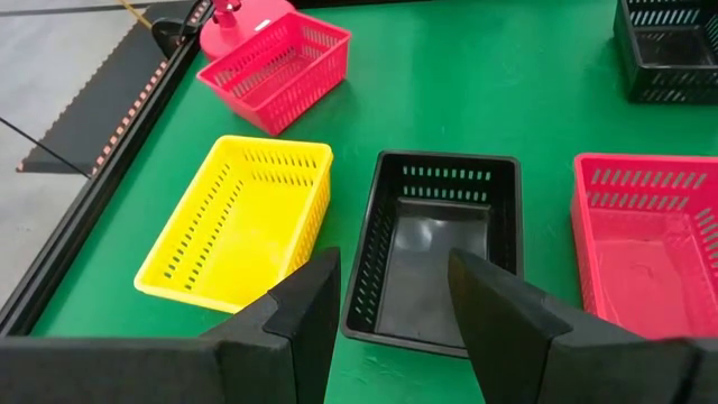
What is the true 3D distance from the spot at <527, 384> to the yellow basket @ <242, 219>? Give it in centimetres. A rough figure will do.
The 3D distance between the spot at <527, 384> and the yellow basket @ <242, 219> comes to 32 centimetres.

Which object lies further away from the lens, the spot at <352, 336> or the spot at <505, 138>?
Comparing how far the spot at <352, 336> and the spot at <505, 138> are from the camera, the farther is the spot at <505, 138>.

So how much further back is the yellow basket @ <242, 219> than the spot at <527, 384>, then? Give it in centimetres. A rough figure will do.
With the spot at <527, 384> set to zero depth, the yellow basket @ <242, 219> sits at 28 centimetres.

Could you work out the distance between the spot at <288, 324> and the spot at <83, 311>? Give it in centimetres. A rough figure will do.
From the spot at <288, 324> to the spot at <83, 311> it is 36 centimetres.

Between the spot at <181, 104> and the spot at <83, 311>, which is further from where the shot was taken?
Comparing how far the spot at <83, 311> and the spot at <181, 104> are from the camera, the farther is the spot at <181, 104>.

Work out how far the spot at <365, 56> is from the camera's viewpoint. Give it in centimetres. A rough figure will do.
From the lens, the spot at <365, 56> is about 47 centimetres away.

